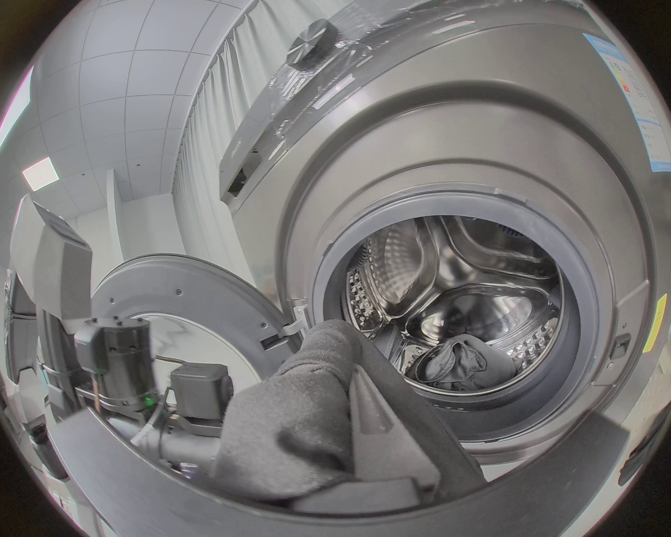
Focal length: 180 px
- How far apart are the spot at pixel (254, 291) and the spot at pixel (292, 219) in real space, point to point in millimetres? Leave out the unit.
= 124
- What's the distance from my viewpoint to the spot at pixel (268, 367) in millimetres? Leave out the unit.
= 241
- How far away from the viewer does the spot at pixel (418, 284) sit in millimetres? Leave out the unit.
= 432
